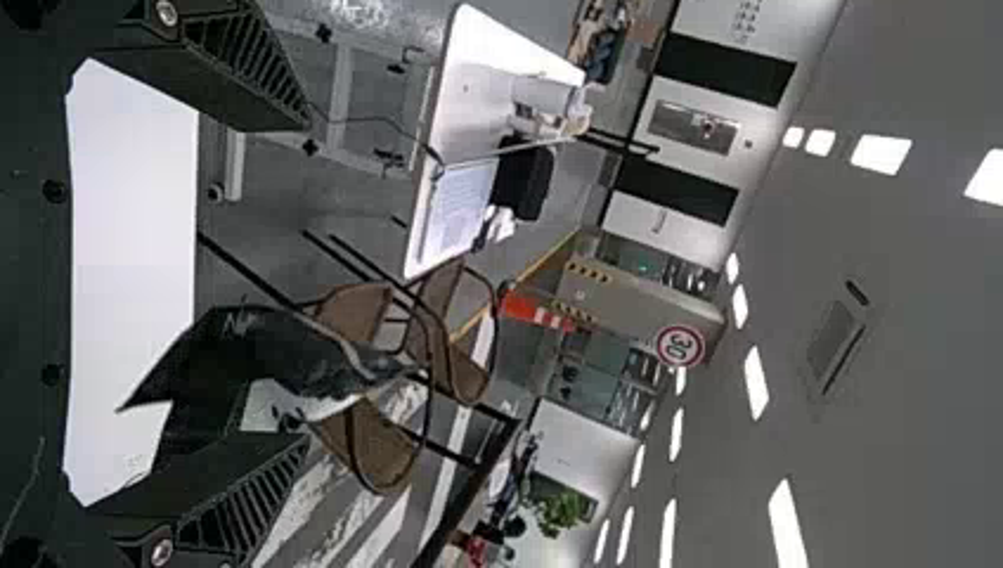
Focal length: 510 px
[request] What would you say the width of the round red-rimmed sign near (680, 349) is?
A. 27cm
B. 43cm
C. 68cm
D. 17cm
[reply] B
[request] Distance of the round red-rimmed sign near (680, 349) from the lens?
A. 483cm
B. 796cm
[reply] A
